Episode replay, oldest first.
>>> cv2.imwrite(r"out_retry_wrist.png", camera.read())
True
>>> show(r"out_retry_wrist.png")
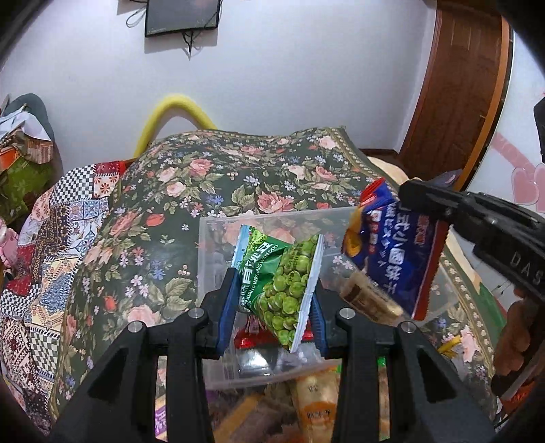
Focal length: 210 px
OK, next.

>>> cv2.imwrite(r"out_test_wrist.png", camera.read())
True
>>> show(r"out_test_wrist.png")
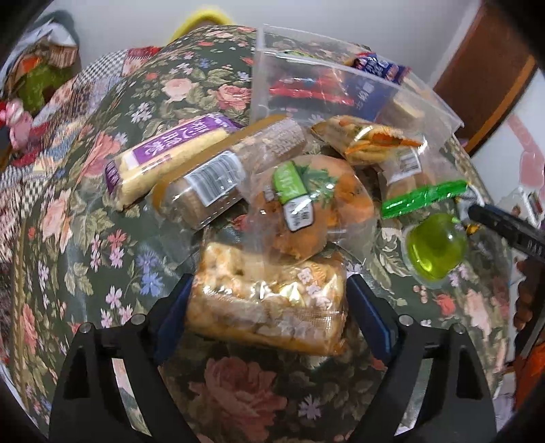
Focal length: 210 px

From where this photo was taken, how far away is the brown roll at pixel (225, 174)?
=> about 107 millimetres
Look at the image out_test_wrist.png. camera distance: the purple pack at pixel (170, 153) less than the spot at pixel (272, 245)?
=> no
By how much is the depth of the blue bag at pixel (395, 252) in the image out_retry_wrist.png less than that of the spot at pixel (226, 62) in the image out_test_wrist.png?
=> 96 millimetres
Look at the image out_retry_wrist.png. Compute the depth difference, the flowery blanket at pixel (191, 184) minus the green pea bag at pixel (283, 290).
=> about 225 millimetres
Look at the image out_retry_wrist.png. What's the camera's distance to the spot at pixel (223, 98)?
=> about 1059 millimetres
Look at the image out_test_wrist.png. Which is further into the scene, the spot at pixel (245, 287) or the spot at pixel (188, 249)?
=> the spot at pixel (188, 249)
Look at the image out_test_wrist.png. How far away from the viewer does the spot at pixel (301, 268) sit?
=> about 91 millimetres
